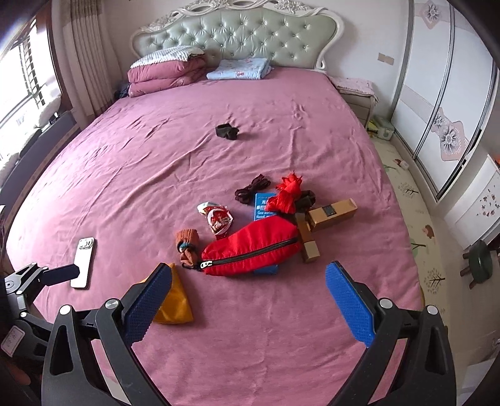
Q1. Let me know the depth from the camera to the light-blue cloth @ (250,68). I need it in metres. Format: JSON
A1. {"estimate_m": 1.225}

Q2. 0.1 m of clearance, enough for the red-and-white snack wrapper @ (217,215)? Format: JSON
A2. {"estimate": true}

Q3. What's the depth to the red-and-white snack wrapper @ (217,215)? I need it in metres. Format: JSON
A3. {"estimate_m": 0.423}

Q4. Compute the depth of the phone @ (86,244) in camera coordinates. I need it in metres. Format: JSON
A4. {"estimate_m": 0.399}

